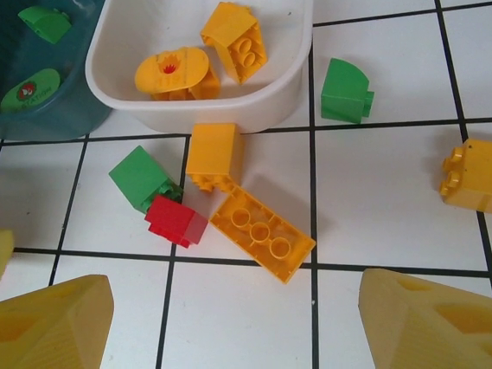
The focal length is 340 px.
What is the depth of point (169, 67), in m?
0.272
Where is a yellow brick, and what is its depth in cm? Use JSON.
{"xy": [473, 183], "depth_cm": 18.7}
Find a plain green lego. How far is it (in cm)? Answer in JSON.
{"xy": [141, 178], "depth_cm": 24.3}
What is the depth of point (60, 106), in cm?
25.5
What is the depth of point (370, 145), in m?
0.241
